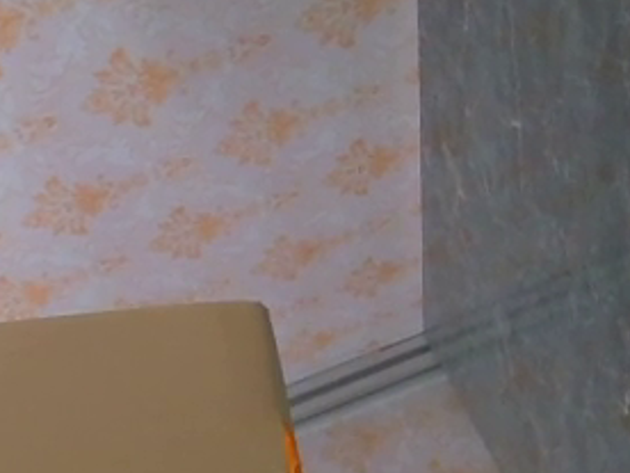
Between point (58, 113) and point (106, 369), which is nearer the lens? Going with point (106, 369).
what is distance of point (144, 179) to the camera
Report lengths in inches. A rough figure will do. Maybe 21 inches.
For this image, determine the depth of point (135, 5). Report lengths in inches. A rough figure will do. It's 17 inches away.
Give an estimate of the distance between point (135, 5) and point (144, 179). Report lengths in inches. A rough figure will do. Straight line: 5 inches.
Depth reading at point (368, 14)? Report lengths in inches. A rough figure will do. Point (368, 14) sits about 20 inches away.
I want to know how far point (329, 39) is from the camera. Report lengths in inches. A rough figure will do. That's 20 inches.
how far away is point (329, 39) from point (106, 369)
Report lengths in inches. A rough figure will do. 17 inches
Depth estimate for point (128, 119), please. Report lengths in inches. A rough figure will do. Around 19 inches.
